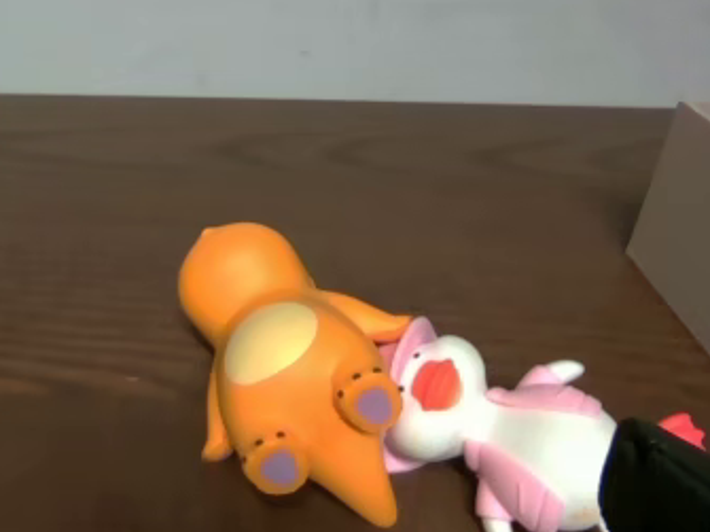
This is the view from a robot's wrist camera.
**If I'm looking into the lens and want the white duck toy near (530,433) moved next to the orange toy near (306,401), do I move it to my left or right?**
right

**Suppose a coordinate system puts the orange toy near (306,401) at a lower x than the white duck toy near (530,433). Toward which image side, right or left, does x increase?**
right

